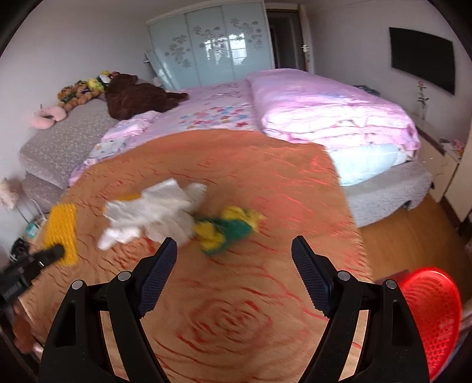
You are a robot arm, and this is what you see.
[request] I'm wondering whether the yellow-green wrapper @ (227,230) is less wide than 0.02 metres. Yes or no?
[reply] No
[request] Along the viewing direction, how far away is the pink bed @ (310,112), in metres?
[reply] 0.561 metres
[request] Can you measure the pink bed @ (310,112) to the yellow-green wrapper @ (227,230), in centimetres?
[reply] 58.0 centimetres
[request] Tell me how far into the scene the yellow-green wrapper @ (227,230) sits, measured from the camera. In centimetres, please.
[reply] 16.6 centimetres
